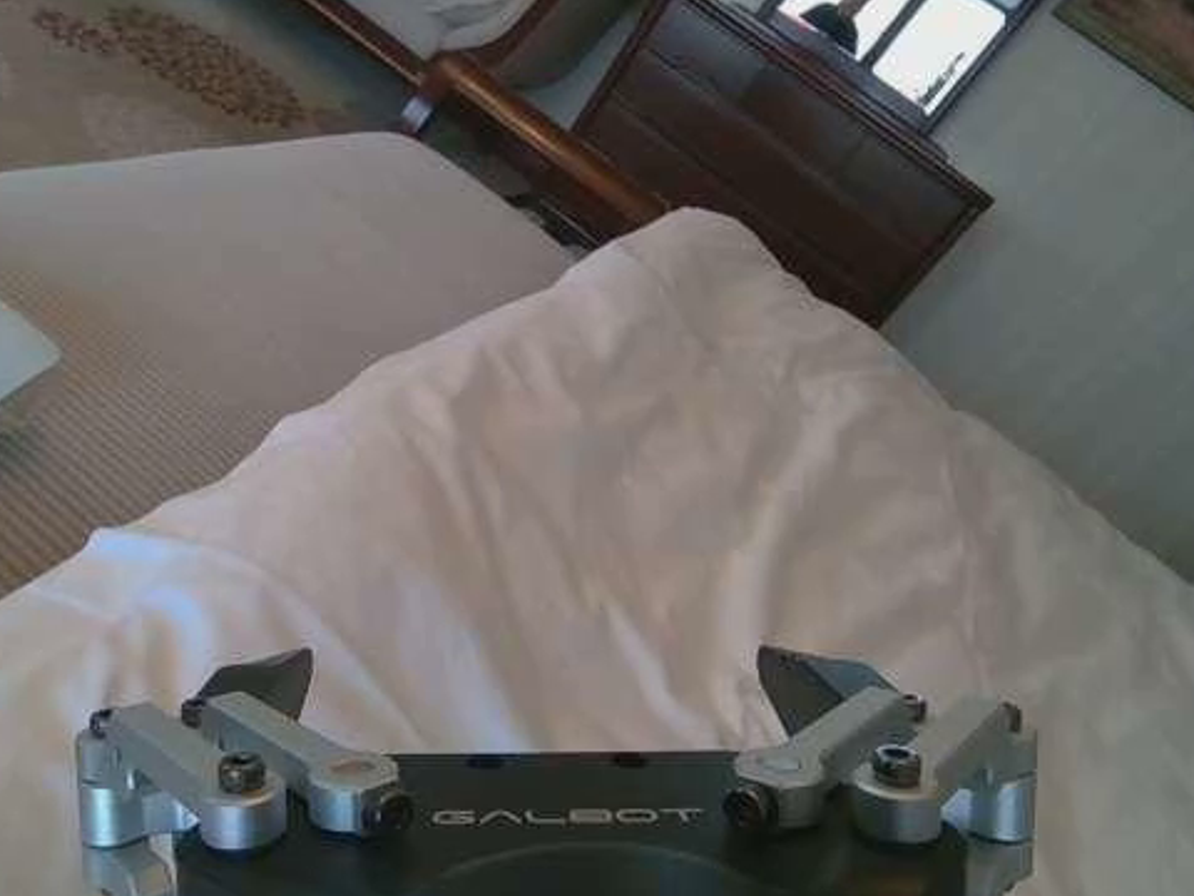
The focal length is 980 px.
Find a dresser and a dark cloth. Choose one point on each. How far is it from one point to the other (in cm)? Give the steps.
Dresser: at (715, 113), depth ~ 285.9 cm
Dark cloth: at (824, 18), depth ~ 305.3 cm
Offset across the image ~ 53.5 cm
Depth offset = 305.3 - 285.9 = 19.4 cm
Straight-line distance = sqrt(offset across the image**2 + depth offset**2) = sqrt(53.5**2 + 19.4**2) = 56.9 cm
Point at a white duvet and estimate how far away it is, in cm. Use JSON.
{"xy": [538, 536], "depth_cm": 54.9}
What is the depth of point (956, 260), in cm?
317.4
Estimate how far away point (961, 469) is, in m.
1.21
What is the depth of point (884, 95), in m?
3.06
